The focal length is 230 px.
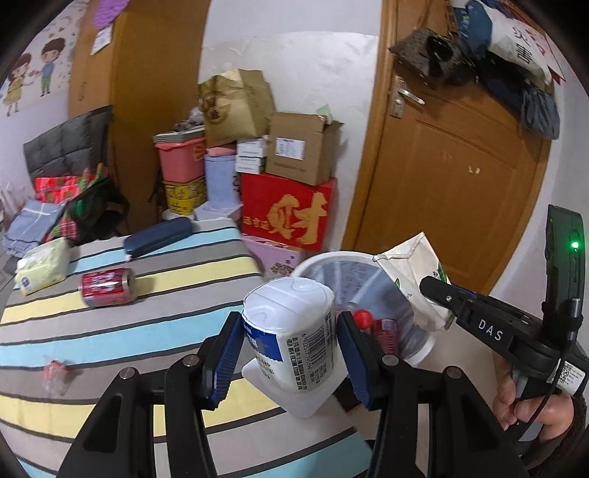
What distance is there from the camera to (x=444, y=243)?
88.3 cm

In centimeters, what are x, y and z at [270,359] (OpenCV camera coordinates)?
(-1.0, 4.7, 9.7)

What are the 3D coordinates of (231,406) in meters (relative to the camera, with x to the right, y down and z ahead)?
(-0.059, 0.146, 0.182)

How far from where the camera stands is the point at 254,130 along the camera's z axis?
0.756 metres

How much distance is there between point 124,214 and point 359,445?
1.056m

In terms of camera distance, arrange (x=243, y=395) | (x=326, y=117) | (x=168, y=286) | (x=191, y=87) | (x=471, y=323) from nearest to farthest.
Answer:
(x=471, y=323) → (x=243, y=395) → (x=168, y=286) → (x=326, y=117) → (x=191, y=87)

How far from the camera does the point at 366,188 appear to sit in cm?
90.3

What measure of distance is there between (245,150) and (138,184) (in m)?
0.554

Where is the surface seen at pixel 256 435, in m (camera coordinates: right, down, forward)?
(-0.033, 0.165, 0.160)

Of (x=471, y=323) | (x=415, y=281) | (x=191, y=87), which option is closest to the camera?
(x=471, y=323)

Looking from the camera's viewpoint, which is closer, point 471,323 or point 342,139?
point 471,323

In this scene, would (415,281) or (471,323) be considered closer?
(471,323)

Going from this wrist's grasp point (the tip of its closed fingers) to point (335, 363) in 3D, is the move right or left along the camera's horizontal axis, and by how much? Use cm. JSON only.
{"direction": "right", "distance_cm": 2.6}

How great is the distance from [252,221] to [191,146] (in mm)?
463

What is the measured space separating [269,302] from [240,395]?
148 millimetres

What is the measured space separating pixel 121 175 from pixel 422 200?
132.1cm

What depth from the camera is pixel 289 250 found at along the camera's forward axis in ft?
3.356

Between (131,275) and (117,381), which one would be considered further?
(131,275)

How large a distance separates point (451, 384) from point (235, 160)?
101.0 centimetres

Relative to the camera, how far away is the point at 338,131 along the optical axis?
33.03 inches

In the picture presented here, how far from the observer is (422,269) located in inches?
6.85

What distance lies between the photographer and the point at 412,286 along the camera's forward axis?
0.166 meters

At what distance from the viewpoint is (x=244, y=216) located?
1.034 metres

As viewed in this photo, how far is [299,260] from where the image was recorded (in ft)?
3.405

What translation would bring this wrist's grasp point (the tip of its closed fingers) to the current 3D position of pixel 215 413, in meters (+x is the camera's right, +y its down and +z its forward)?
(-0.074, 0.117, 0.041)

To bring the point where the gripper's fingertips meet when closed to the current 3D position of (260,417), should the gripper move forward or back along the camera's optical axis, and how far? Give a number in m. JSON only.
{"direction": "forward", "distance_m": 0.046}

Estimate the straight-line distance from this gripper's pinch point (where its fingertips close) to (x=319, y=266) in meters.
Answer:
0.263
